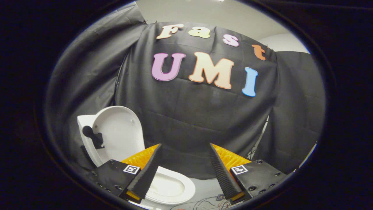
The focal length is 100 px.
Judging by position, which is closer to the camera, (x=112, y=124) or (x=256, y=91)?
(x=112, y=124)

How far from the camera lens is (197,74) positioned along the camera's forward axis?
2.245 ft

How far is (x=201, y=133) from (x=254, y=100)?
0.556 meters

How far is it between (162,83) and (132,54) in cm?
52.8

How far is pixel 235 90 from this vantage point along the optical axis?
2.240ft

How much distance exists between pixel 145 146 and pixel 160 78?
726 millimetres

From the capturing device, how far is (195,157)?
751 mm

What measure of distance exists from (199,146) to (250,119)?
1.682 feet

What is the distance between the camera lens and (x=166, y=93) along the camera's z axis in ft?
2.422

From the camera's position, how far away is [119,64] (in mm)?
596

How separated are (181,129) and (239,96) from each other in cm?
56.7

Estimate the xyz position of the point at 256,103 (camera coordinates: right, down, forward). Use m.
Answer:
(0.589, -0.052, 0.673)

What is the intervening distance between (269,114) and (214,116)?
597mm

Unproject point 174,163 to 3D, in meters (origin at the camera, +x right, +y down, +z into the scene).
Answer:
(-0.132, 0.607, 0.774)

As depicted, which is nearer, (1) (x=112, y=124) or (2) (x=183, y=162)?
(1) (x=112, y=124)

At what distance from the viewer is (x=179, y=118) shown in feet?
2.440

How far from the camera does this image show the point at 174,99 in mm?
734

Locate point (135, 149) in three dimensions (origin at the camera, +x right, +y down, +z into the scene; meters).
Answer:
(-0.284, 0.246, 0.409)

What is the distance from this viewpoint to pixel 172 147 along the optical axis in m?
0.767

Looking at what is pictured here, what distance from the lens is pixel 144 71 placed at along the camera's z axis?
734 millimetres
